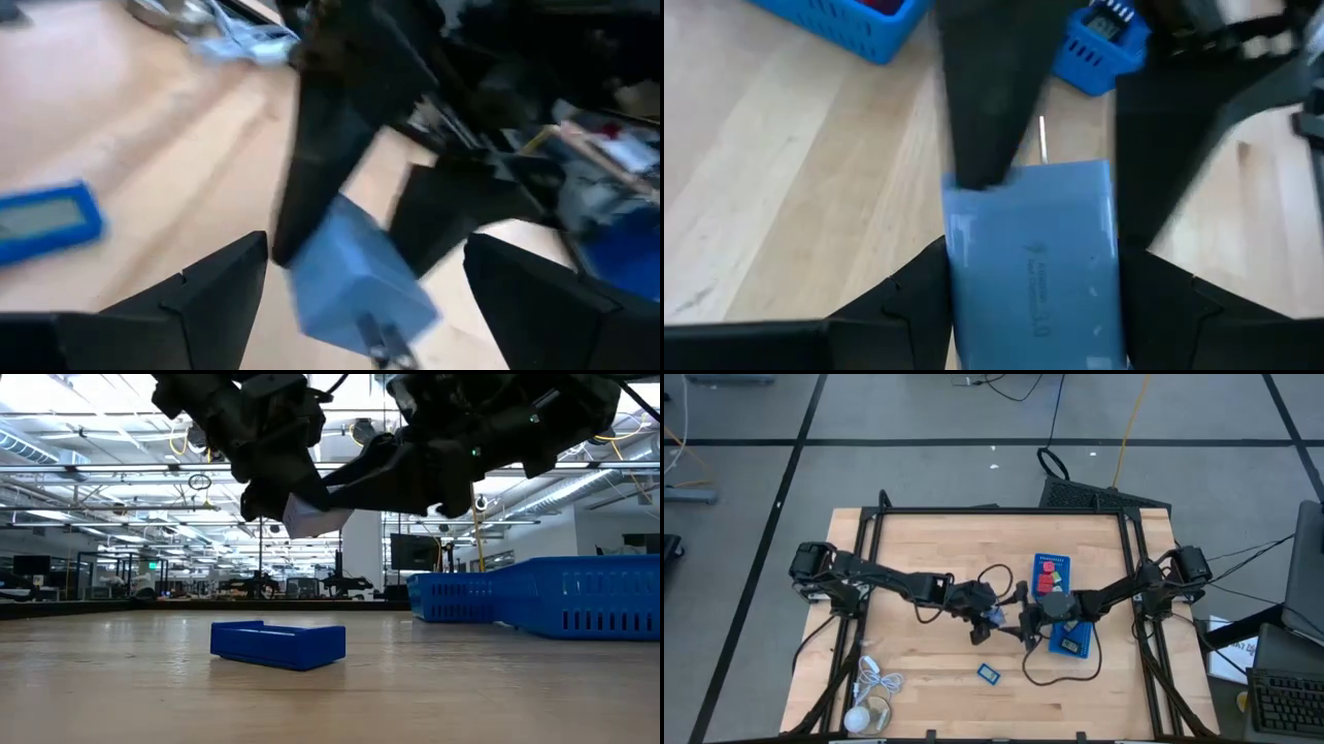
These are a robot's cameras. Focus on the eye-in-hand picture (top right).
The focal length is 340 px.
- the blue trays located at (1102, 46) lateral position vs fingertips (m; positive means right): 0.06
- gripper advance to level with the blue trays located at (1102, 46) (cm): 14
